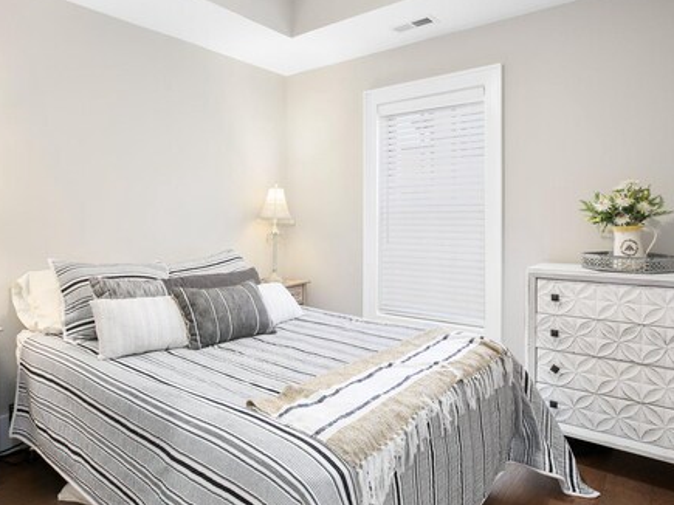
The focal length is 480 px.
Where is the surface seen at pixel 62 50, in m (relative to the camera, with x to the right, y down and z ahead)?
(-1.64, -1.21, 2.66)

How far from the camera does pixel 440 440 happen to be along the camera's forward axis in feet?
5.65

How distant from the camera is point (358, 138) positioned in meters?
3.80

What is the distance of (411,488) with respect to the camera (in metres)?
1.55

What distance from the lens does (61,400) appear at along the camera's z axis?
2.00 meters

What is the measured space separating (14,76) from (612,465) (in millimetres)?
3841

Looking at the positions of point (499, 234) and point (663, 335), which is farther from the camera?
point (499, 234)

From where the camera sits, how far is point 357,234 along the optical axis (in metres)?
3.87

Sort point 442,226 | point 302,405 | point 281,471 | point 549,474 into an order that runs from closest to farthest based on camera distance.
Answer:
point 281,471
point 302,405
point 549,474
point 442,226

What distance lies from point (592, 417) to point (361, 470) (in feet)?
5.61

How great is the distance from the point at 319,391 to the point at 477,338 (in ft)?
3.26

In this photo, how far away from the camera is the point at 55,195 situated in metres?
2.68

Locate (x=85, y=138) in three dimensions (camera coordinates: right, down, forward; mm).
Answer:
(-1553, -704, 2802)

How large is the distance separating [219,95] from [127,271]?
1.71 m

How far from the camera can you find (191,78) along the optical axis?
339cm

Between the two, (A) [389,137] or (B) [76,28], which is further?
(A) [389,137]

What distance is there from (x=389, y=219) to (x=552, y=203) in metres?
1.17

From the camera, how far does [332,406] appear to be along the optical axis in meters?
1.57

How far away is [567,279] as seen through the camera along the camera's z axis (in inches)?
101

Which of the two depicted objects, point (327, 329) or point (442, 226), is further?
point (442, 226)

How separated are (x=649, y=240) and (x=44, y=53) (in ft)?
11.7

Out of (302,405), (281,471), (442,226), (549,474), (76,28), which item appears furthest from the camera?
(442,226)

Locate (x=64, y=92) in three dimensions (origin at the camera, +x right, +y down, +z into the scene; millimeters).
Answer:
(-1633, -959, 2685)
